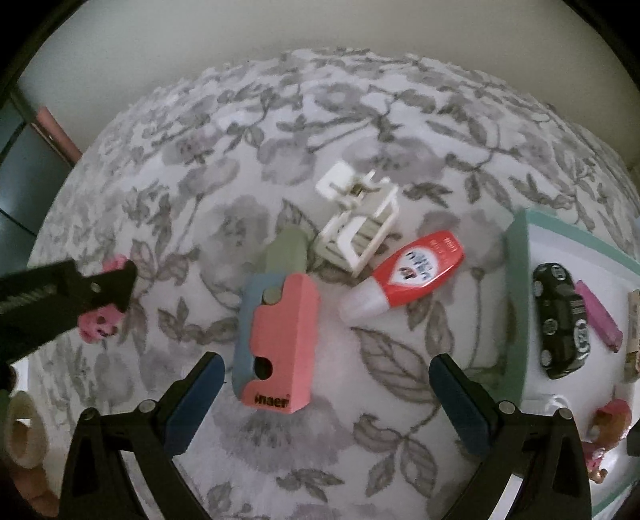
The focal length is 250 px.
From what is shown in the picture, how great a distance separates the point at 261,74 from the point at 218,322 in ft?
1.156

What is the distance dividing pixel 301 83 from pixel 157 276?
0.265 meters

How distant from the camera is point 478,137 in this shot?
16.2 cm

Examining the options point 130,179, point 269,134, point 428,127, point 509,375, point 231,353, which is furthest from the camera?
point 130,179

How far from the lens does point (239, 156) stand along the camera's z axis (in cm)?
19.0

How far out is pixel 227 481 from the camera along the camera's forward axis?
0.107 m

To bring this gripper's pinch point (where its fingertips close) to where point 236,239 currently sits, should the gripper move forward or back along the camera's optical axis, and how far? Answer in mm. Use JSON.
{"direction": "forward", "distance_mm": 30}

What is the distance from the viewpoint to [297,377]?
0.353 feet

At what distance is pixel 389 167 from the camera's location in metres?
0.163

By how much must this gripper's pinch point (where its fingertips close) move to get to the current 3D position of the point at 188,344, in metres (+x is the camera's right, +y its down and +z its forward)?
(-0.090, 0.004, 0.011)

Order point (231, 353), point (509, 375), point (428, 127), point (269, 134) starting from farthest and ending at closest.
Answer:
point (269, 134) > point (428, 127) > point (231, 353) > point (509, 375)

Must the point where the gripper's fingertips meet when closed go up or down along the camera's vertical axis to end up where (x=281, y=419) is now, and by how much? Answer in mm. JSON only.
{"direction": "down", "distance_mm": 39}

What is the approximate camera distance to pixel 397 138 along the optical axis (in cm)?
17.1

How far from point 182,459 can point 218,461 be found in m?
0.032

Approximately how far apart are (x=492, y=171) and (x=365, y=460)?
224 mm

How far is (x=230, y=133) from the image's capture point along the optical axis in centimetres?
20.6

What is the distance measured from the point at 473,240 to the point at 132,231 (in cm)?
28.9

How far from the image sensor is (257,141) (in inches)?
7.62

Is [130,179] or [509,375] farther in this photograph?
[130,179]

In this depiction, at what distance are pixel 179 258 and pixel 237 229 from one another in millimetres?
53

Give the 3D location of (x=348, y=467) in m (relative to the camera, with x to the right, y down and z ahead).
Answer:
(0.013, 0.101, 0.106)

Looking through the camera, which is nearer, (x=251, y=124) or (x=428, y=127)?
(x=428, y=127)

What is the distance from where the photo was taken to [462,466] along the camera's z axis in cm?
9.5

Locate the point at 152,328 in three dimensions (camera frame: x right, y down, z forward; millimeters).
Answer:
(-127, 34, 147)

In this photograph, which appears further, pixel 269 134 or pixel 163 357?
pixel 269 134

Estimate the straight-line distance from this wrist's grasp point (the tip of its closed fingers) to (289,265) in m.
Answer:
0.050

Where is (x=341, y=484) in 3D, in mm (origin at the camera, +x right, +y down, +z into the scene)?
(10, 112, 102)
